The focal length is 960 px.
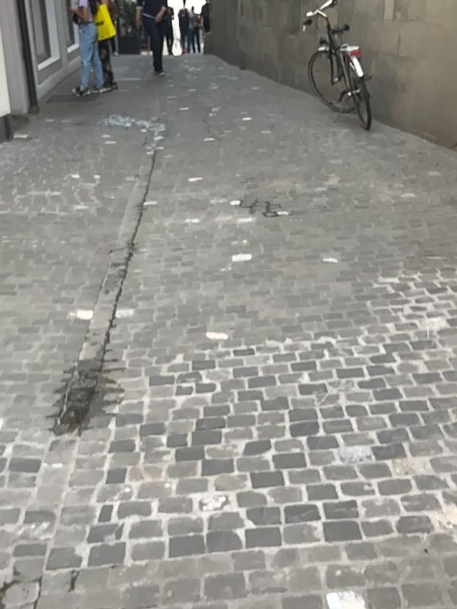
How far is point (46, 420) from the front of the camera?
3407 mm

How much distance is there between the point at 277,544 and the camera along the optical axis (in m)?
2.58

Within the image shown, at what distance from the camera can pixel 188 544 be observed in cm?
262

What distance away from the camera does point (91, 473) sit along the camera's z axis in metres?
3.04

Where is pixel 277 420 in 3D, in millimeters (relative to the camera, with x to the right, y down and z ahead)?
(171, 401, 3282)

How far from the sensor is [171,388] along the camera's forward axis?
3.60 meters

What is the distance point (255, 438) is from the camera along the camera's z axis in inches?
125

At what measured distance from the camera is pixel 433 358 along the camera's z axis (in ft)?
12.1

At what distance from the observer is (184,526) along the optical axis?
270cm

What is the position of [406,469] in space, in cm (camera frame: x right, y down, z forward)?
(55, 51, 290)

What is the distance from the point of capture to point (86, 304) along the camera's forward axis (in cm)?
454
